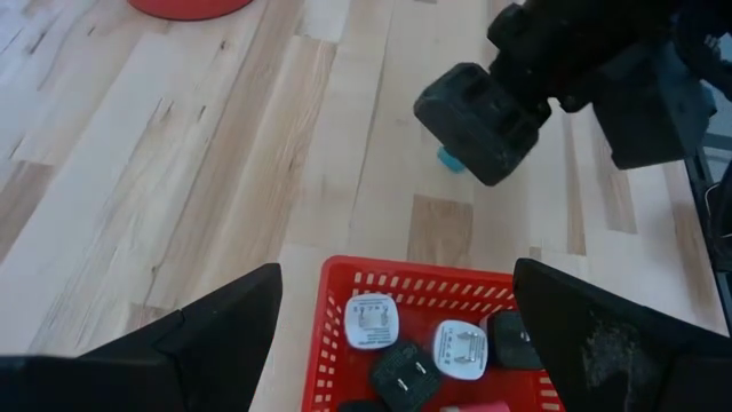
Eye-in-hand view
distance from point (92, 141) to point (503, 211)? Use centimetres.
About 32.4 cm, straight-line.
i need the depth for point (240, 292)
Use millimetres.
It's roughly 82 mm from the lens.
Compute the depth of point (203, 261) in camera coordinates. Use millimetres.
Maybe 252 mm.
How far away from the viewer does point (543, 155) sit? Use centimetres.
Somewhere near 31.1 cm.
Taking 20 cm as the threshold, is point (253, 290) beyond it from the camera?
no
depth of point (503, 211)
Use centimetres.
The depth is 28.6 cm.
